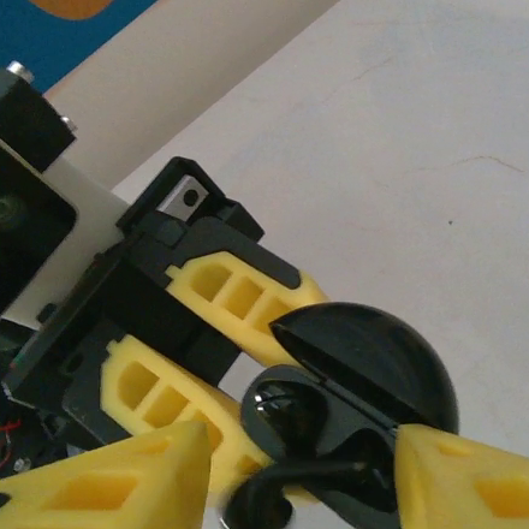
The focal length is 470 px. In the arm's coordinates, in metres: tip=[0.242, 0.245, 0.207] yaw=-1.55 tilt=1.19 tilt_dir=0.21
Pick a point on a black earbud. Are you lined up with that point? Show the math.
Black earbud: pixel (261, 509)
Spot straight below the gripper: (315, 453)
Offset right in the image ≈ -0.012 m
Offset up in the image ≈ -0.010 m
Image right, in the arm's axes = (cos(yaw), sin(yaw)) = (cos(-1.55), sin(-1.55)) = (0.021, -1.000)
Image up, in the arm's axes = (-sin(yaw), cos(yaw)) = (1.000, 0.021)
Move = offset right × image right + offset up × image up = -0.012 × (0.021, -1.000) + (-0.010) × (1.000, 0.021) = (-0.010, 0.012) m
Target = tip + move = (0.242, 0.245) + (-0.010, 0.012) = (0.232, 0.257) m
Distance to move = √((-0.010)² + 0.012²) = 0.016 m
Lined up (within 0.02 m)? 0.016 < 0.02, so yes
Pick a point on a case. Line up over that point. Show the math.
Case: pixel (378, 350)
Spot straight below the gripper: (315, 453)
Offset right in the image ≈ 0.019 m
Offset up in the image ≈ 0.015 m
Image right, in the arm's axes = (cos(yaw), sin(yaw)) = (cos(-1.55), sin(-1.55)) = (0.021, -1.000)
Image up, in the arm's axes = (-sin(yaw), cos(yaw)) = (1.000, 0.021)
Move = offset right × image right + offset up × image up = 0.019 × (0.021, -1.000) + 0.015 × (1.000, 0.021) = (0.015, -0.019) m
Target = tip + move = (0.242, 0.245) + (0.015, -0.019) = (0.257, 0.226) m
Distance to move = √(0.015² + (-0.019)²) = 0.024 m
Lined up already (within 0.02 m)? 0.024 ≥ 0.02, so no
